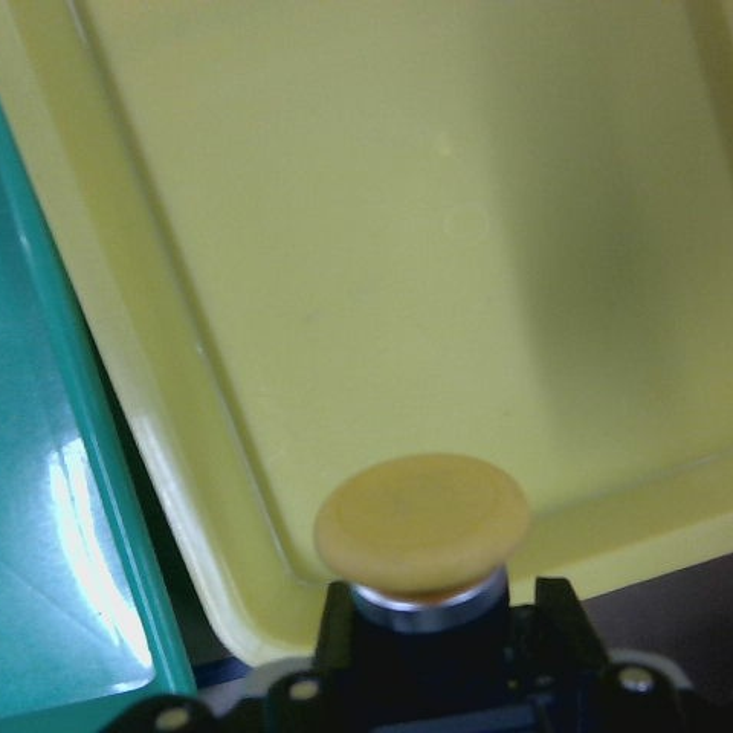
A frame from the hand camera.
Input: For a two-finger grasp, how wide is the yellow button at (420, 526)?
A: 9 cm
B: 20 cm
C: 4 cm
D: 42 cm
Output: C
Input: What's the depth to the yellow button at (420, 526)?
A: 14 cm
B: 6 cm
C: 9 cm
Output: A
